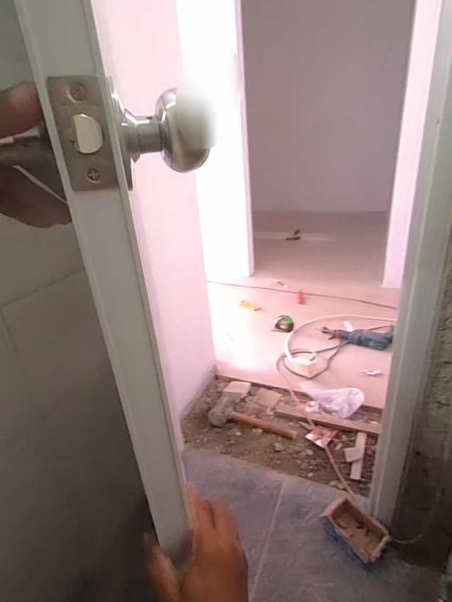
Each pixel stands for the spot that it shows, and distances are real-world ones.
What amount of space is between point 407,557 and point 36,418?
36.15 inches

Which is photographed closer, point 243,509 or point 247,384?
point 243,509

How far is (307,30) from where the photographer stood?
2.303 meters

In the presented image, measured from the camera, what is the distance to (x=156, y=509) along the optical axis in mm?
313

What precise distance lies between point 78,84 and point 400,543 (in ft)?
3.594

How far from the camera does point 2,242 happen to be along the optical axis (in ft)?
1.887

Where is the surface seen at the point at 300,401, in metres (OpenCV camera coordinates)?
(0.292, 0.394, 1.348)

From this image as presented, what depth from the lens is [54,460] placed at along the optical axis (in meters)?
0.752

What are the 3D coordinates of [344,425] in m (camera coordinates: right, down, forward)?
(0.429, 0.452, 1.250)

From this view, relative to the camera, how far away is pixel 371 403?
1278 mm

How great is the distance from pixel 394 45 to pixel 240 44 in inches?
35.72

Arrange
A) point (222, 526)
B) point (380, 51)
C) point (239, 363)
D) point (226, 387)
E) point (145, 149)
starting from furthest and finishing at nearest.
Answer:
1. point (380, 51)
2. point (239, 363)
3. point (226, 387)
4. point (222, 526)
5. point (145, 149)

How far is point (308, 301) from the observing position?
205.9 cm

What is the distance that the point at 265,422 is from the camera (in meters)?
1.266

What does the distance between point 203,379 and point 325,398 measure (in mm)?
476

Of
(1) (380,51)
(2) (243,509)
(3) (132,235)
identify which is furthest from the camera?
(1) (380,51)

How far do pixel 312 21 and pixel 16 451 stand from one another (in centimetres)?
281.1

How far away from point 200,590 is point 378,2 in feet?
8.733

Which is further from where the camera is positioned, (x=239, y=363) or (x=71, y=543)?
(x=239, y=363)

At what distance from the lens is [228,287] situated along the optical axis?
219.3cm

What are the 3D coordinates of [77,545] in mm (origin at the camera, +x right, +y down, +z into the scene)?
(-336, 551, 779)

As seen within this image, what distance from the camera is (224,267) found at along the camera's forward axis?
2469mm

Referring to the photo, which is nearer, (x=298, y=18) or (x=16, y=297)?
(x=16, y=297)
